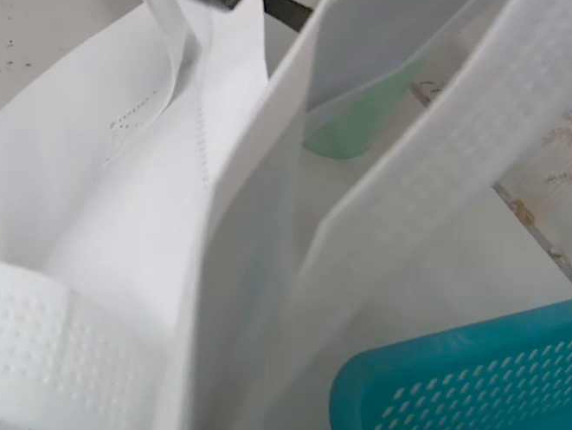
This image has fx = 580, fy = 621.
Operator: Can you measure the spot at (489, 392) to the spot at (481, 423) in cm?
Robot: About 3.8 centimetres
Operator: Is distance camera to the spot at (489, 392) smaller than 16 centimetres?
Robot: Nope
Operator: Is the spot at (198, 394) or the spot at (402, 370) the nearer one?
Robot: The spot at (198, 394)
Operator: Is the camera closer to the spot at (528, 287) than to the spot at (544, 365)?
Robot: Nope
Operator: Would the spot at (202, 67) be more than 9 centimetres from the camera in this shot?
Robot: Yep
